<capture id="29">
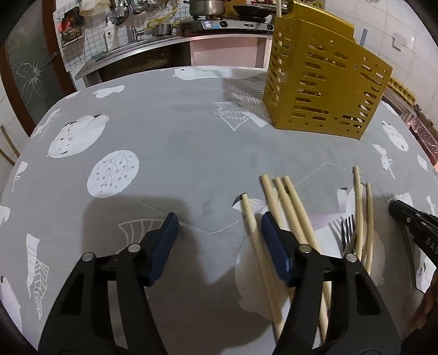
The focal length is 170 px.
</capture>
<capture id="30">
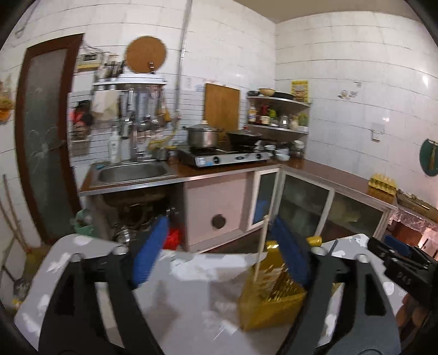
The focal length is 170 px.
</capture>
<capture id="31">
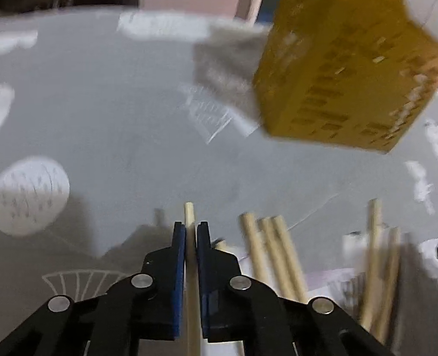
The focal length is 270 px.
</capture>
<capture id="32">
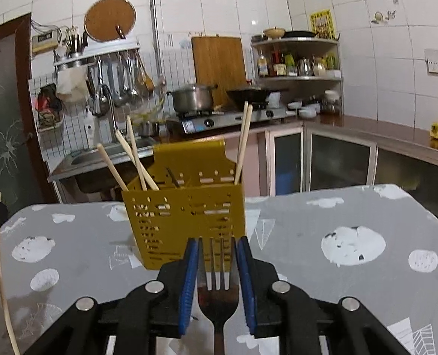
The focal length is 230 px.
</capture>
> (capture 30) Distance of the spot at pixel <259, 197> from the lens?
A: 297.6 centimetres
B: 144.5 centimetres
B
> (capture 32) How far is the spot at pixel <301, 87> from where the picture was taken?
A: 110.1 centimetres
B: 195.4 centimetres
B
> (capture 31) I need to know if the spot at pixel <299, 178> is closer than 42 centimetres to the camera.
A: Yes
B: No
A
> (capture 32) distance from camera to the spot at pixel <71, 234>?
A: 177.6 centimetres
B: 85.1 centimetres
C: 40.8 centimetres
C
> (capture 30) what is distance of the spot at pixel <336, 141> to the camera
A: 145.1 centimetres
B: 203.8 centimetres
A
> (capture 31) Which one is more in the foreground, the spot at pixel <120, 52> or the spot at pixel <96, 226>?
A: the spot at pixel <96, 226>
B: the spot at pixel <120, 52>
A
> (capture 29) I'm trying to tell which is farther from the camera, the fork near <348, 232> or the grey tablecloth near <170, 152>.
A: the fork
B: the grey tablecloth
B
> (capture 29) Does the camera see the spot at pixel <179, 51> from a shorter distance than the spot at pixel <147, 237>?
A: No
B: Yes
A
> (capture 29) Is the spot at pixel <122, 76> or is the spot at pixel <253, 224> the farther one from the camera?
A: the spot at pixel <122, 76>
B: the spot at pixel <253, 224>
A
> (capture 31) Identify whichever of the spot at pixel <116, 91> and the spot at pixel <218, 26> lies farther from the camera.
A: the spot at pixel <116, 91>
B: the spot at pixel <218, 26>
B
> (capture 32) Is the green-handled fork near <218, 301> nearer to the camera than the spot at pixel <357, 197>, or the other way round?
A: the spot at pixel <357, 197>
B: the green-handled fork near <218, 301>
B
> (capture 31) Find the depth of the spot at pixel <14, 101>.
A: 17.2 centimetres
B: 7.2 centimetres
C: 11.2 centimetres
A
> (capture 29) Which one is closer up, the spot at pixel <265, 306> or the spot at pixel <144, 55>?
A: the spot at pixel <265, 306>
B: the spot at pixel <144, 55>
A
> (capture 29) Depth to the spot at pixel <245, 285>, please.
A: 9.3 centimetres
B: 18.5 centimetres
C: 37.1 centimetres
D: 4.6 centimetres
A
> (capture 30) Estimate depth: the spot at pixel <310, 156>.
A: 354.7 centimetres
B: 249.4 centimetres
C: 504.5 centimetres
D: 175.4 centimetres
D
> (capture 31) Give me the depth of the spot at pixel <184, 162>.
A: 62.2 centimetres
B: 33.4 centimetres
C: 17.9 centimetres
C
